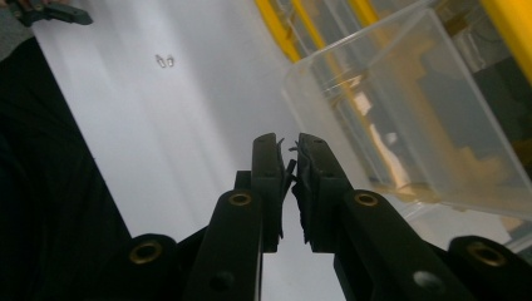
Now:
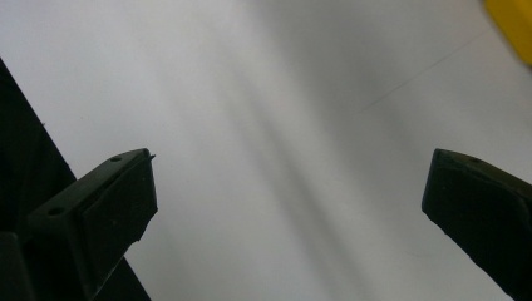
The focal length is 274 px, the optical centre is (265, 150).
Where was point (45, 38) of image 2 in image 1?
[101, 114]
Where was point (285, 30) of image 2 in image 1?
[223, 122]
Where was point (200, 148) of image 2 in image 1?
[174, 176]
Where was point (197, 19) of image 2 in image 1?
[180, 112]
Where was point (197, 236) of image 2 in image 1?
[168, 222]
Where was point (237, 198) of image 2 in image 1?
[191, 203]
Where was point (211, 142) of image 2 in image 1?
[180, 174]
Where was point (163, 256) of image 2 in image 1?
[149, 231]
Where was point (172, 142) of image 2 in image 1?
[160, 172]
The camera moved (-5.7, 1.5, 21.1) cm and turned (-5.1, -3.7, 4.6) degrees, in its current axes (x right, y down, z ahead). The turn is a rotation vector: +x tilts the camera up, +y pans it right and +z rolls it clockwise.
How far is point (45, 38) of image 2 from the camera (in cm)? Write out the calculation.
Same point in image 1: (101, 114)
Lens distortion: small
Without the rotation = (101, 114) rotated by (5.1, 3.7, -4.6) degrees = (119, 103)
Disparity in x = 119 - 45 = 74 px
Pixels from centre = 119 - 265 = -146 px
Depth = (focal length * move right - pixels from centre * move ahead) / disparity = (274 * (-5.7) - (-146) * 21.1) / 74 = (-1561.8 - (-3080.6)) / 74 = 1518.8 / 74 = 20.5 cm
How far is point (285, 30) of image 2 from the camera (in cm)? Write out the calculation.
Same point in image 1: (223, 122)
Lens distortion: small
Without the rotation = (223, 122) rotated by (5.1, 3.7, -4.6) degrees = (237, 100)
Disparity in y = 100 - 30 = 70 px
Pixels from centre = 100 - 150 = -50 px
Depth = (focal length * move down - pixels from centre * move ahead) / disparity = (274 * 1.5 - (-50) * 21.1) / 70 = (411 - (-1055)) / 70 = 1466 / 70 = 20.9 cm
